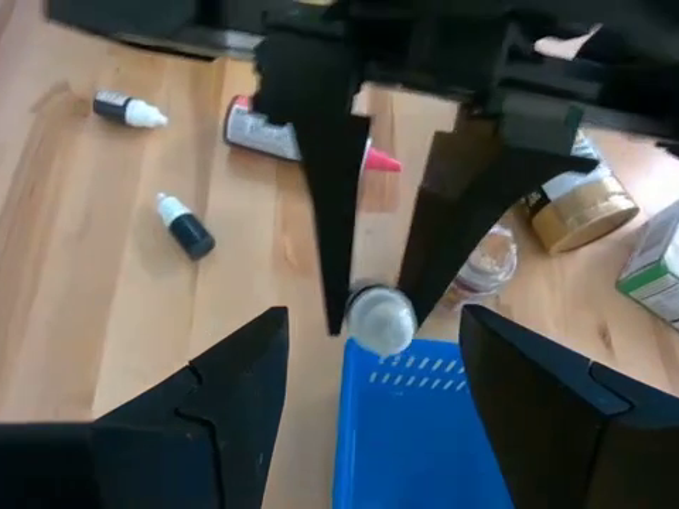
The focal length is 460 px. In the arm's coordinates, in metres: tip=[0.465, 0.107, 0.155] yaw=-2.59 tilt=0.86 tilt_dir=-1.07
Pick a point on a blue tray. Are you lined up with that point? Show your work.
Blue tray: at (415, 461)
Where the gripper would land if lowered vertically: (350, 407)
Gap right in the image ≈ 0.039 m
Gap up in the image ≈ -0.018 m
Image right, in the arm's axes = (cos(yaw), sin(yaw)) = (cos(-2.59), sin(-2.59)) = (-0.852, -0.524)
Image up, in the arm's axes = (-sin(yaw), cos(yaw)) = (0.524, -0.852)
Move = gap right · image right + gap up · image up = 0.039 · (-0.852, -0.524) + (-0.018) · (0.524, -0.852) = (-0.043, -0.005) m
Target = tip + move = (0.465, 0.107) + (-0.043, -0.005) = (0.422, 0.102) m
Length of the move = √((-0.043)² + (-0.005)²) = 0.043 m
Lined up (within 0.02 m)? 0.043 ≥ 0.02, so no
